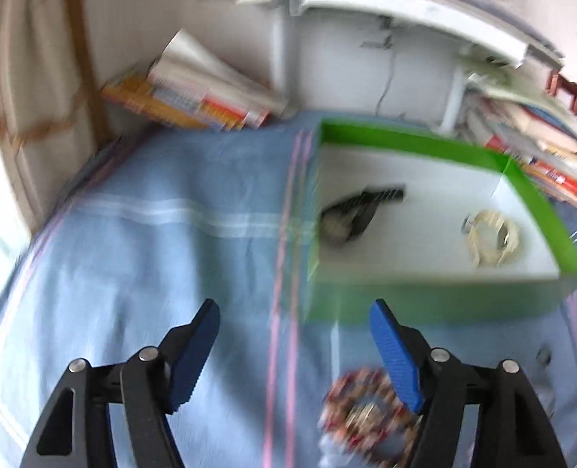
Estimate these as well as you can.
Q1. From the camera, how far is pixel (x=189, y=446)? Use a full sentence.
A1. Pixel (x=189, y=446) has a depth from the camera of 12.6 centimetres.

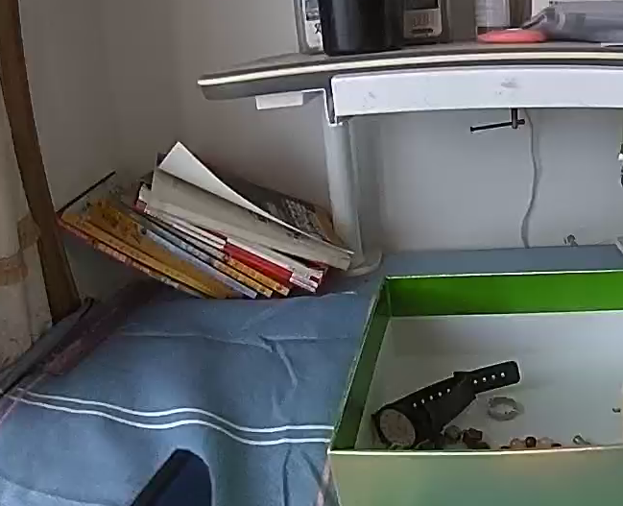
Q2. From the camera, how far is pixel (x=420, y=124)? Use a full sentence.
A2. Pixel (x=420, y=124) has a depth from the camera of 66.7 centimetres.

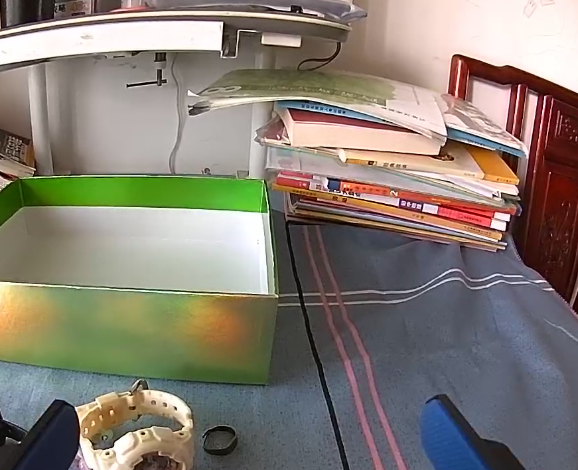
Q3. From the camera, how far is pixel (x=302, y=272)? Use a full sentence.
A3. Pixel (x=302, y=272) has a depth from the camera of 39.3 centimetres.

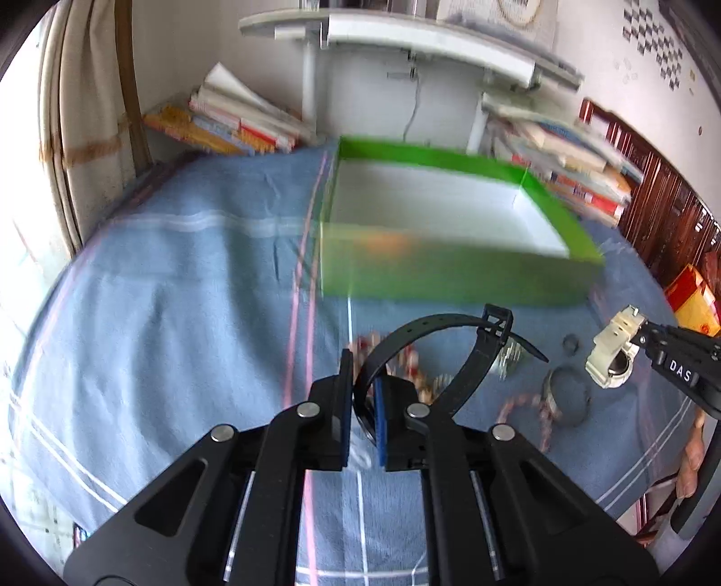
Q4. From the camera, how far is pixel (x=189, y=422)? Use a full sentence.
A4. Pixel (x=189, y=422) has a depth from the camera of 14.9 centimetres.

